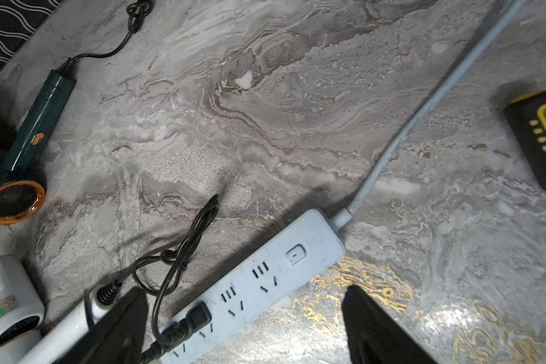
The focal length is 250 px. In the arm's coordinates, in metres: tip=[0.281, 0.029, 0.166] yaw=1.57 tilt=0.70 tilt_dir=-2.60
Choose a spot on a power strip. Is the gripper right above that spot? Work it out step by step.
Power strip: at (310, 251)
Spot straight below the gripper: (307, 241)
Error right in the image: about 0.001 m
Error up in the image: about -0.007 m
Image right, in the arm's axes = (cos(yaw), sin(yaw)) = (cos(1.57), sin(1.57)) = (0.001, 1.000)
Image up, in the arm's axes = (-sin(yaw), cos(yaw)) = (-1.000, 0.001)
Move = error right * image right + error up * image up = 0.001 * (0.001, 1.000) + (-0.007) * (-1.000, 0.001) = (0.007, 0.001) m
Target = tip + move = (0.281, 0.029) + (0.007, 0.001) = (0.288, 0.030) m
Length of the move = sqrt(0.007^2 + 0.001^2) = 0.007 m
Lined up (within 0.02 m)? 0.007 < 0.02, so yes
